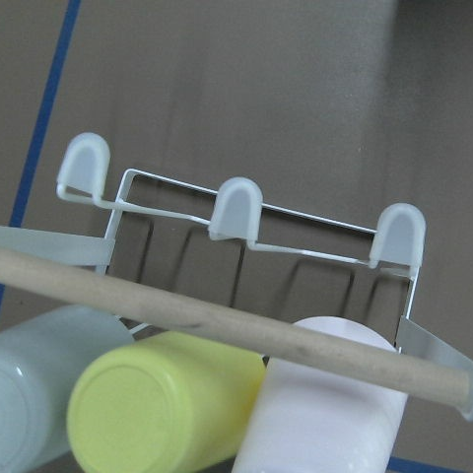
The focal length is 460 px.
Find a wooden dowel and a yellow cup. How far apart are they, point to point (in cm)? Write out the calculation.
Wooden dowel: at (426, 379), depth: about 16.3 cm
Yellow cup: at (163, 404), depth: about 18.0 cm
Offset across the image: about 10.1 cm
Depth offset = 18.0 - 16.3 = 1.7 cm
Straight-line distance = sqrt(offset across the image^2 + depth offset^2) = sqrt(10.1^2 + 1.7^2) = 10.2 cm
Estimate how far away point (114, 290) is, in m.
0.172
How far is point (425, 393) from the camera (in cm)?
16.5
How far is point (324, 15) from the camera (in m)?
0.357
